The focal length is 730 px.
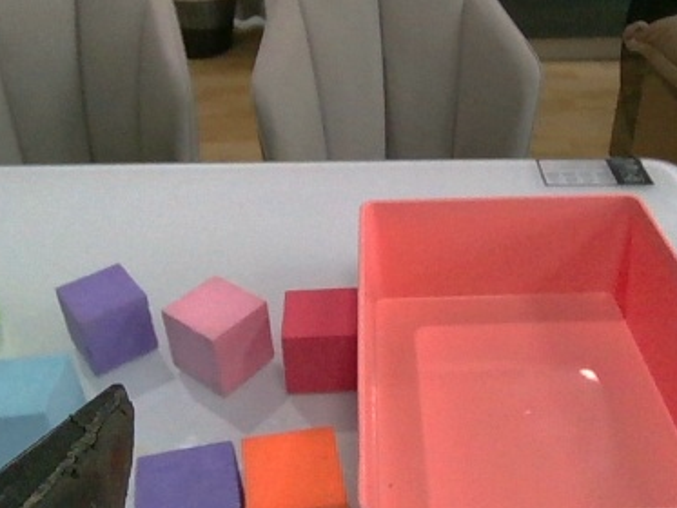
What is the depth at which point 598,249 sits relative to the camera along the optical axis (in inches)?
25.32

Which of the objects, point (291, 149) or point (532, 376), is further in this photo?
point (291, 149)

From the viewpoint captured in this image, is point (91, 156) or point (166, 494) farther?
point (91, 156)

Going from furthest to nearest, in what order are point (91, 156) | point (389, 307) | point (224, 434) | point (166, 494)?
1. point (91, 156)
2. point (389, 307)
3. point (224, 434)
4. point (166, 494)

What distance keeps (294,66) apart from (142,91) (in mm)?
254

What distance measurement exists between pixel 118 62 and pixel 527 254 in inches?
31.09

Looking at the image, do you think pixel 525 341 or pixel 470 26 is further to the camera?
pixel 470 26

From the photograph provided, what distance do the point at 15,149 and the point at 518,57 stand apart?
86.1cm

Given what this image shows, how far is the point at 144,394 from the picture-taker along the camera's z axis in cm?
60.0

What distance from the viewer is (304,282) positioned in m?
0.727

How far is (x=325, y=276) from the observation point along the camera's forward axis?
0.732m

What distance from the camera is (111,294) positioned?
1.996ft

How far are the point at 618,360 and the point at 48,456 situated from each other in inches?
22.96

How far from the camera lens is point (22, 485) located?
0.079m

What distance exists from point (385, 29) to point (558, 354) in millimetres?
697

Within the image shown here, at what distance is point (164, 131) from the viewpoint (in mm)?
1169

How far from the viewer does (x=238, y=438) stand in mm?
553

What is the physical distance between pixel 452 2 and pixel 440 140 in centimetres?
21.9

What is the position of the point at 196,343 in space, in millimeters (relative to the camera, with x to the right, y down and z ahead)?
(-111, 71, 575)

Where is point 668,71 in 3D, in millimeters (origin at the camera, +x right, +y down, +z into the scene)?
(709, -392, 1513)

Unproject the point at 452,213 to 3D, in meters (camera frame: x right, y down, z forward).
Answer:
(0.100, -0.036, 0.631)

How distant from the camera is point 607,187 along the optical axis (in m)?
0.862

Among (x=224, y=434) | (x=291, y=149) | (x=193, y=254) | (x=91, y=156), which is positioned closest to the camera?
(x=224, y=434)
